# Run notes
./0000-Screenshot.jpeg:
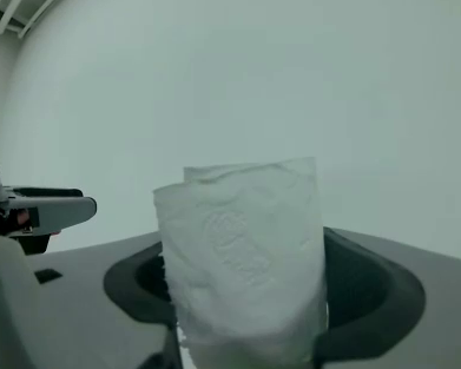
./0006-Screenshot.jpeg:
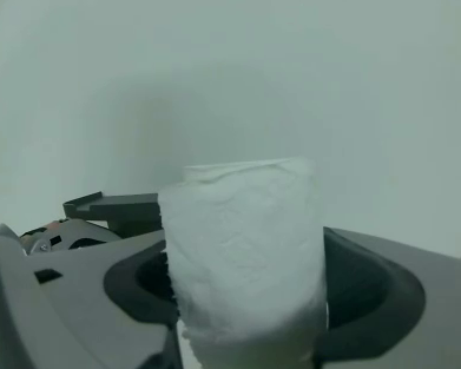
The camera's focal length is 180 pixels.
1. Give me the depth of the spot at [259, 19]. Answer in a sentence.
The depth at the spot at [259, 19] is 8.9 inches.
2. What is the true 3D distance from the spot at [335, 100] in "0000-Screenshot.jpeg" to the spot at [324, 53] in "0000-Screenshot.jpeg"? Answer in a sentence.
The distance from the spot at [335, 100] in "0000-Screenshot.jpeg" to the spot at [324, 53] in "0000-Screenshot.jpeg" is 4.2 inches.
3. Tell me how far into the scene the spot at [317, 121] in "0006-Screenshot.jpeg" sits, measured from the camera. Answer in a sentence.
The estimated depth of the spot at [317, 121] in "0006-Screenshot.jpeg" from the camera is 10.2 inches.
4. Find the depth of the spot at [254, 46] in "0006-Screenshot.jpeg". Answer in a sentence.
From where the picture was taken, the spot at [254, 46] in "0006-Screenshot.jpeg" is about 9.4 inches away.
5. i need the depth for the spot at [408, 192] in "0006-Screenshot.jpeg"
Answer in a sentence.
Measured from the camera, the spot at [408, 192] in "0006-Screenshot.jpeg" is 10.9 inches away.
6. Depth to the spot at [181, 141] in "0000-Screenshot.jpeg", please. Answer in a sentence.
The distance between the lens and the spot at [181, 141] in "0000-Screenshot.jpeg" is 14.4 inches.
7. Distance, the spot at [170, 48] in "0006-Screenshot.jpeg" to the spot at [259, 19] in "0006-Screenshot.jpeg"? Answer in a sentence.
From the spot at [170, 48] in "0006-Screenshot.jpeg" to the spot at [259, 19] in "0006-Screenshot.jpeg" it is 6.7 inches.
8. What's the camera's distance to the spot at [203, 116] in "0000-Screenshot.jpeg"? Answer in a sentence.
Along the camera's viewing axis, the spot at [203, 116] in "0000-Screenshot.jpeg" is 13.6 inches out.
